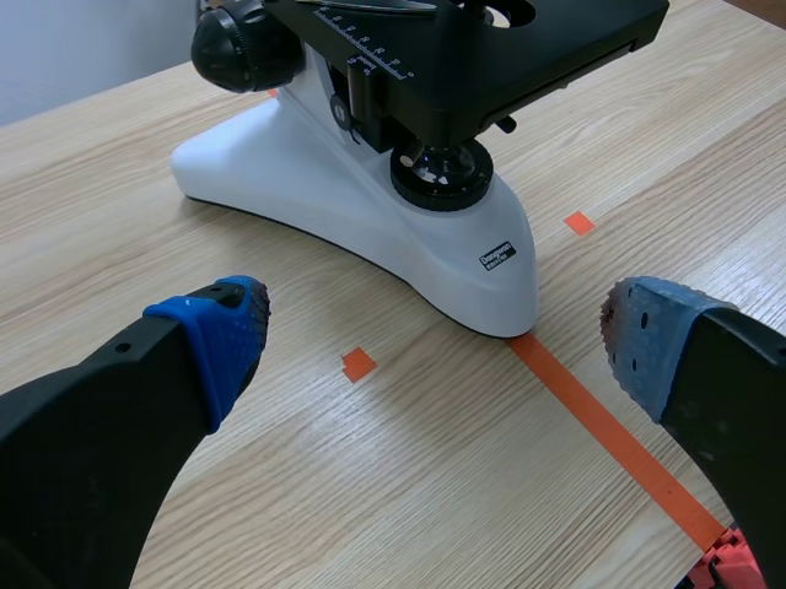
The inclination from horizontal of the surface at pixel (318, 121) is 86 degrees.
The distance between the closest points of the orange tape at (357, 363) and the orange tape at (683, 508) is 93 mm.
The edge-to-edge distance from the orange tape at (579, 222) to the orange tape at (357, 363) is 197 mm.
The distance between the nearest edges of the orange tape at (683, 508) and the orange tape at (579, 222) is 108 mm.
